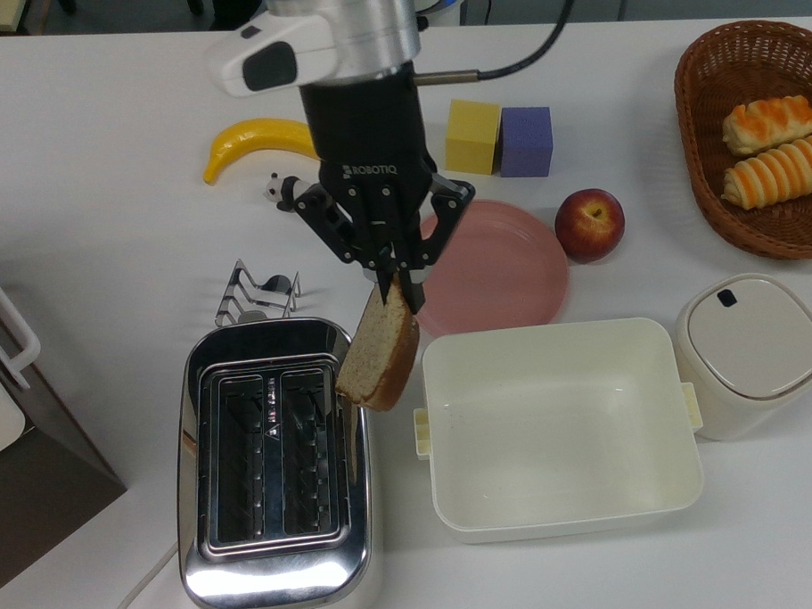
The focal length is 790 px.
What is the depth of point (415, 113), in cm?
50.8
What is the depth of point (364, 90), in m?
0.480
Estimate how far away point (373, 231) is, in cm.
55.8
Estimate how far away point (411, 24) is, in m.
0.478
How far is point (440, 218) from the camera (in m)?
0.531
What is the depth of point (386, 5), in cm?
45.6
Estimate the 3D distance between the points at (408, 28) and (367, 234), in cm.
14.2
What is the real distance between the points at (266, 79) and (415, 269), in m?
0.171
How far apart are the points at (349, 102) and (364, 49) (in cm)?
3.4
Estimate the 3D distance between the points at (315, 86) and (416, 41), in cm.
7.1
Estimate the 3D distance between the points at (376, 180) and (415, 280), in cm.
8.0
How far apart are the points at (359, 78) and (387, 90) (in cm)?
1.8
